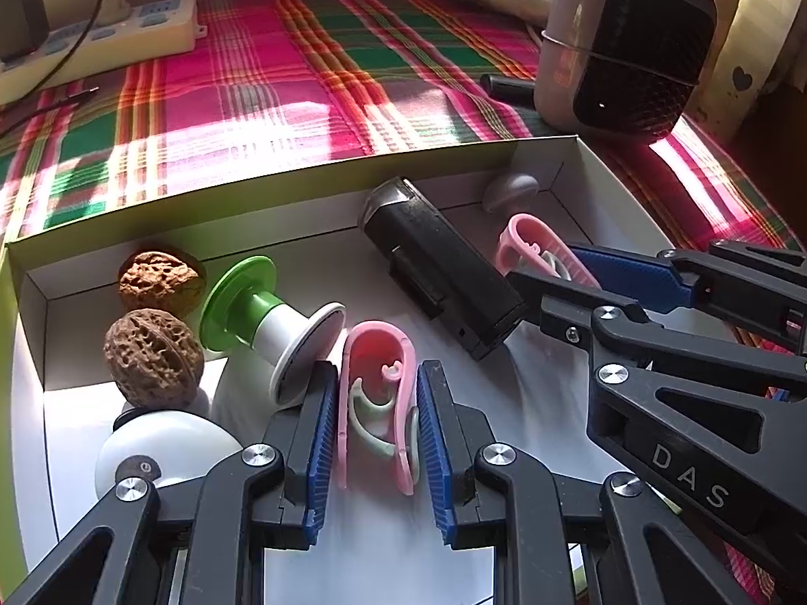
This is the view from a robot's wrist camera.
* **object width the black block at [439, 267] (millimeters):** 26
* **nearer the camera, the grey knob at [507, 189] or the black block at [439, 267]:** black block
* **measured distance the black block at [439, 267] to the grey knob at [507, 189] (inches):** 2.2
